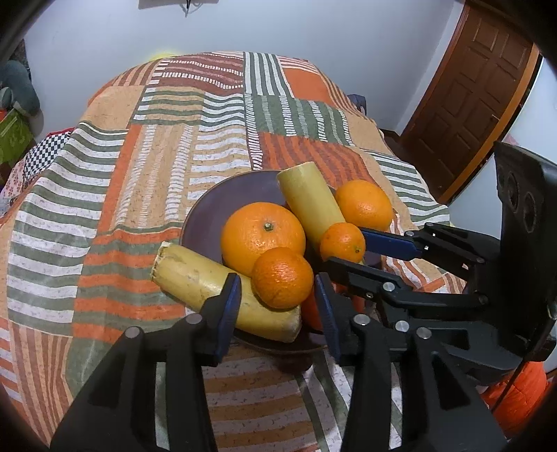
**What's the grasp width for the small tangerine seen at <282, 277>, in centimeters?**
around 3.5 cm

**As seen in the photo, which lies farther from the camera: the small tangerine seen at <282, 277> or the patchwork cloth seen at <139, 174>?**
the patchwork cloth

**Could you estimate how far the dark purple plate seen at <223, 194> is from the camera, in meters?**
around 0.214 m

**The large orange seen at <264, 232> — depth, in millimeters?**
around 150 mm

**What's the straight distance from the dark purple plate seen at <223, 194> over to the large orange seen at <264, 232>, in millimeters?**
around 88 mm

